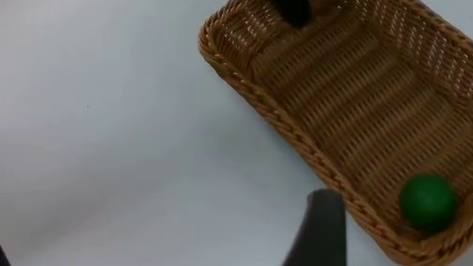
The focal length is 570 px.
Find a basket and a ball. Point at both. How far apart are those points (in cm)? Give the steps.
Basket: at (282, 117), depth: about 46.9 cm
Ball: at (429, 200), depth: about 44.9 cm
Difference across the image: about 13.2 cm
Depth difference = 46.9 - 44.9 = 2.0 cm
Straight-line distance = sqrt(difference across the image^2 + depth difference^2) = sqrt(13.2^2 + 2.0^2) = 13.4 cm
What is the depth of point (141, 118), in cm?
53.2
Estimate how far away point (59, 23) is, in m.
0.60
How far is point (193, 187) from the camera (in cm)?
49.3
